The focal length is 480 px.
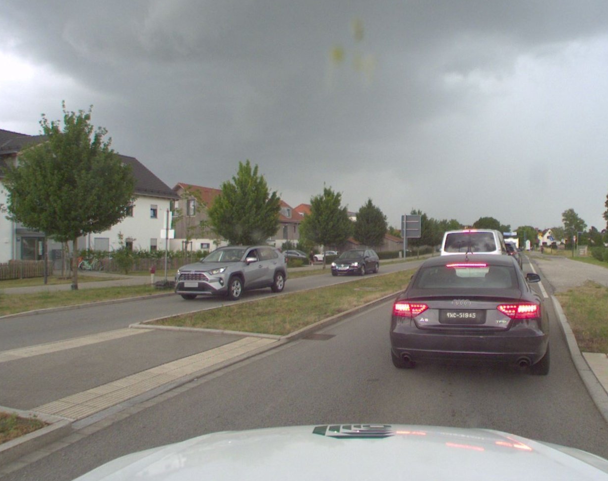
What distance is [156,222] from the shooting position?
43110mm

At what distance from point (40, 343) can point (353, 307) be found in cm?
625

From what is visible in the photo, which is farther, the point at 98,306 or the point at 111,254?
the point at 111,254

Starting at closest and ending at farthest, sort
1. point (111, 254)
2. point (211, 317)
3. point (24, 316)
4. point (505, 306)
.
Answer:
1. point (505, 306)
2. point (211, 317)
3. point (24, 316)
4. point (111, 254)

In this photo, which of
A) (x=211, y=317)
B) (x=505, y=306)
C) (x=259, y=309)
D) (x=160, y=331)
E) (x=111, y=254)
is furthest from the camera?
(x=111, y=254)

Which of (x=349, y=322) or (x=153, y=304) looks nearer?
(x=349, y=322)

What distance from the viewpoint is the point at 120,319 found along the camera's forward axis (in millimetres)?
11107

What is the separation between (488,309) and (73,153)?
56.2 feet

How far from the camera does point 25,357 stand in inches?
278

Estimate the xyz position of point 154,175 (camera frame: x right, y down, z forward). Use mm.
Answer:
(-13762, -5936, 46349)

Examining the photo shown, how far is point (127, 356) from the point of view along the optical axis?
22.9ft

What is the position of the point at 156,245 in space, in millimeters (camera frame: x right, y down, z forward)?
(-12607, 434, 43275)

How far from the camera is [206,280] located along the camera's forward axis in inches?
553

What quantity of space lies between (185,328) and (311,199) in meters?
32.1

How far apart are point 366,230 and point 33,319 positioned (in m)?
40.8

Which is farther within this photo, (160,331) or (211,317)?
(211,317)

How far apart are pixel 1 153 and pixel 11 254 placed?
249 inches

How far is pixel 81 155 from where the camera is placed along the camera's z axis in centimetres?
1836

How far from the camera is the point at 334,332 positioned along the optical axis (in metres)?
8.74

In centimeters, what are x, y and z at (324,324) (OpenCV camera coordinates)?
(42, 161, 934)

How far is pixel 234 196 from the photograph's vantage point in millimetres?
28584

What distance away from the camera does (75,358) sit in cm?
695

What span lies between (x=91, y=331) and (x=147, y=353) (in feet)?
9.55
